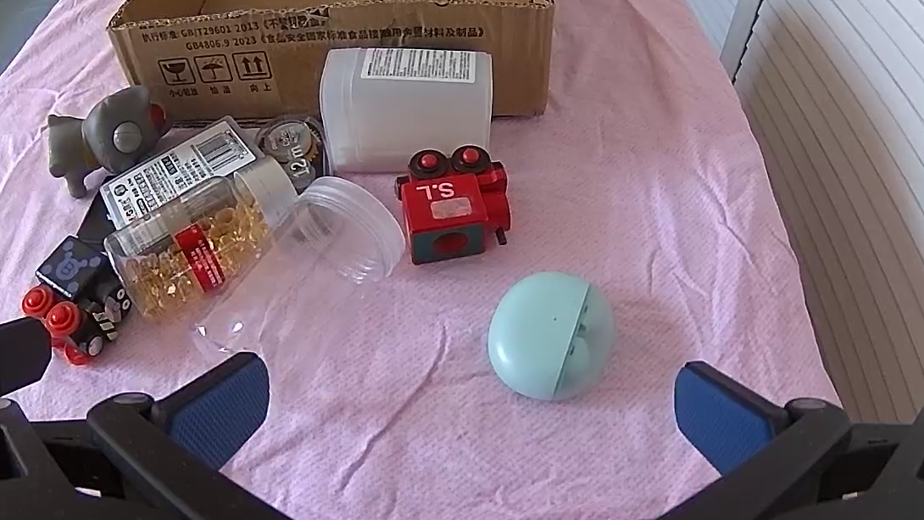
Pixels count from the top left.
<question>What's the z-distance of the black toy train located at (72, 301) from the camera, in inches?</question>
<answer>9.9 in</answer>
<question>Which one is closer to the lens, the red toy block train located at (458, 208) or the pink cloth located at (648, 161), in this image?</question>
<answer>The red toy block train</answer>
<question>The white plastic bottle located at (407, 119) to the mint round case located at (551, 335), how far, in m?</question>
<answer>0.126 m</answer>
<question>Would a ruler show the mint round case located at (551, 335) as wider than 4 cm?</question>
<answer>Yes</answer>
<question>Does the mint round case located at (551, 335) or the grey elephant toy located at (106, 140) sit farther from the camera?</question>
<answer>The grey elephant toy</answer>
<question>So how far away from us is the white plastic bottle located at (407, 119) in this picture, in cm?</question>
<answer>30.4 cm</answer>
